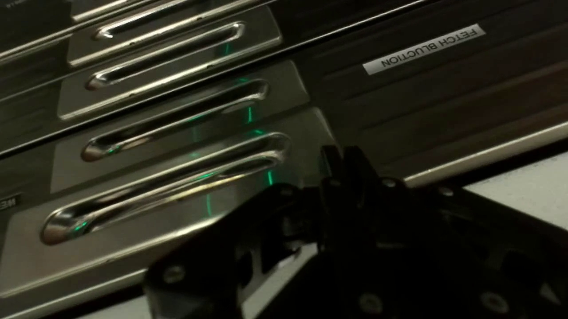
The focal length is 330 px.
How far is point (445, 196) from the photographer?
11.4 cm

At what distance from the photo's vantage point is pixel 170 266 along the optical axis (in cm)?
8.6

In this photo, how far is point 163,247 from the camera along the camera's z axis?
0.161 m

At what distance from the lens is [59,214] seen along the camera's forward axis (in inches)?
7.44
